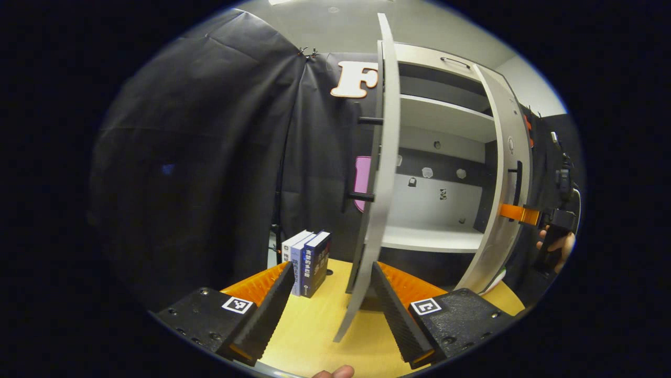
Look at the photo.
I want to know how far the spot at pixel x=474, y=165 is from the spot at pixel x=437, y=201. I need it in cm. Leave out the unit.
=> 26.3
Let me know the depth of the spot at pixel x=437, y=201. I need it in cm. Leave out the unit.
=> 59.0
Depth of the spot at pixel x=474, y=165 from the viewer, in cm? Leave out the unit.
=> 53.1
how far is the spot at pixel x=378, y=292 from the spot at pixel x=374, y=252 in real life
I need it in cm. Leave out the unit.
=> 5.0
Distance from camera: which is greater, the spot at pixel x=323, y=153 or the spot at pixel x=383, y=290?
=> spot at pixel x=323, y=153
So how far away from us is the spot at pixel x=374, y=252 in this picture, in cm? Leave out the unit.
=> 15.1
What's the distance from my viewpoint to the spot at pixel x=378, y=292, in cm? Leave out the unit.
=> 10.7
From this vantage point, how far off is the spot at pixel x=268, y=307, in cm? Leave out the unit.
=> 6.9
